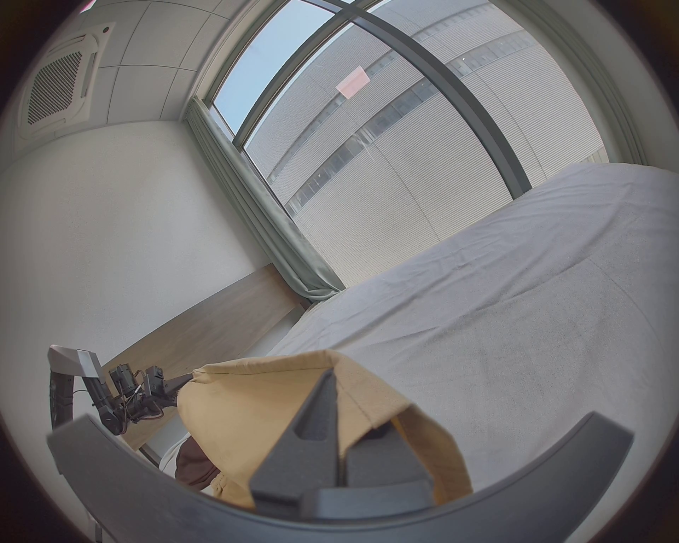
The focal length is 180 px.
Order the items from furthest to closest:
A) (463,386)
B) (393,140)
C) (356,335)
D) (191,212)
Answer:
(191,212) → (393,140) → (356,335) → (463,386)

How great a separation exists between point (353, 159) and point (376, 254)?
64.4 centimetres

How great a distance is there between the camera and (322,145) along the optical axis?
1.092m

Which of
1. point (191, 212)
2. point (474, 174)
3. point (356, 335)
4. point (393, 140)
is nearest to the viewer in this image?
point (356, 335)

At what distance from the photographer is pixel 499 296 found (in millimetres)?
303

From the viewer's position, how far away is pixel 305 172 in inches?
47.96

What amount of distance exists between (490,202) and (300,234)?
4.136ft

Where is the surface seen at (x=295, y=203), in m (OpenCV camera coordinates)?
(-0.341, -0.524, 1.342)

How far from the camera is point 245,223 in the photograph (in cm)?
136.6

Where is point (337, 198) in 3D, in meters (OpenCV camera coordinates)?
(-0.018, -0.503, 1.200)

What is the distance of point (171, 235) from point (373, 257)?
1.414 metres

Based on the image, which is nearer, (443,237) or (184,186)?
(443,237)

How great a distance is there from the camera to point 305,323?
1099 mm

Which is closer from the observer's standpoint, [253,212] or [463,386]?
[463,386]

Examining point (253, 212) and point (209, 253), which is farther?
point (253, 212)

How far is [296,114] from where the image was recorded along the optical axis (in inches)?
41.60

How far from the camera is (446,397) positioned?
0.214 meters

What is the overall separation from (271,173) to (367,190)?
82.2 cm

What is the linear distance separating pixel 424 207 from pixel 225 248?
4.592 feet

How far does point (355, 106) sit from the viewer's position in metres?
0.910

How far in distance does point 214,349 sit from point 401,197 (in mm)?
1391

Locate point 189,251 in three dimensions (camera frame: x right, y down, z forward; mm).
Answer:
(-1019, -141, 1025)

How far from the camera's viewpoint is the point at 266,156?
1290 millimetres
